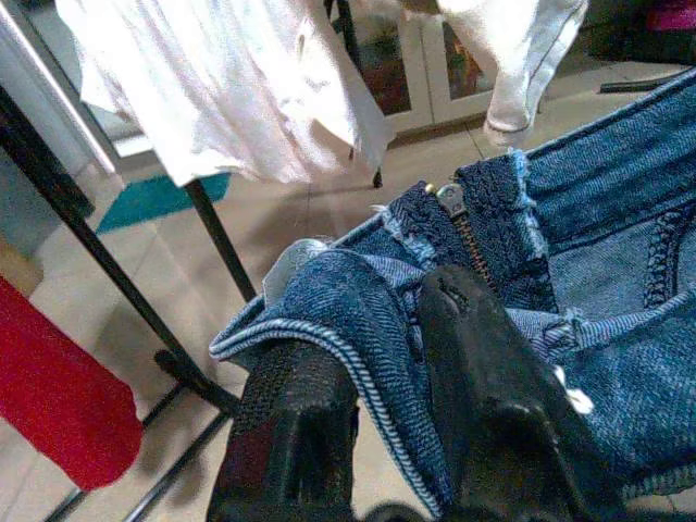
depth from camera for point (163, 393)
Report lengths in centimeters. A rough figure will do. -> 93 cm
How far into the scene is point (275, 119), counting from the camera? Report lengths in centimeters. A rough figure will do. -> 48 cm
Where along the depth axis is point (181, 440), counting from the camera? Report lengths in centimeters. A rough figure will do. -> 84 cm
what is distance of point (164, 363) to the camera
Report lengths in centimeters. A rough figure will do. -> 96 cm
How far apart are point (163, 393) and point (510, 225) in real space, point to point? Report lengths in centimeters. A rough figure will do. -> 96 cm
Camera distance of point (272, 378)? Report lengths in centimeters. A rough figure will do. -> 6 cm
